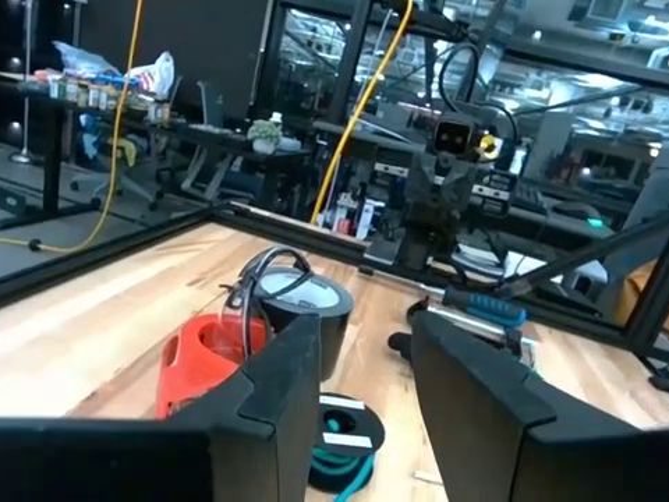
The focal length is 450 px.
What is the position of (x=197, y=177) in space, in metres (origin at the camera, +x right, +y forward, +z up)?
(-0.929, 3.011, 0.493)

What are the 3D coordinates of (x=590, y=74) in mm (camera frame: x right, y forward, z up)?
(1969, 3555, 1360)

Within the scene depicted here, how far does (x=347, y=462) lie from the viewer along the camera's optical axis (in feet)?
1.021

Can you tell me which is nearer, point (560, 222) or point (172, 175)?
point (560, 222)

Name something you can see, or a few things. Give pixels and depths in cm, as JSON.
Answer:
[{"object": "small black round puck", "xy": [337, 445], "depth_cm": 30.6}]

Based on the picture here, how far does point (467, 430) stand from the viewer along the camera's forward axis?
0.074 meters

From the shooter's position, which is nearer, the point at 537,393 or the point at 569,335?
the point at 537,393

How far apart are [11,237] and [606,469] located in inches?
117.34

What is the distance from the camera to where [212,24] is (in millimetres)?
3398

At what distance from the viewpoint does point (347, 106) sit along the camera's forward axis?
123.4 centimetres

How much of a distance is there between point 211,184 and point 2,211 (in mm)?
1292

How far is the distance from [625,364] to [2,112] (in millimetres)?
4902

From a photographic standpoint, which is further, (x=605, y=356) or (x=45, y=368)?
(x=605, y=356)

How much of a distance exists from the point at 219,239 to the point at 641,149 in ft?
12.765

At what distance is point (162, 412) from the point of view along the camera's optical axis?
10.98 inches

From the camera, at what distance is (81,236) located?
2641 millimetres

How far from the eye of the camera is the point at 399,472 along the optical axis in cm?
34.4

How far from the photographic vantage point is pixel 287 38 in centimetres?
352.0
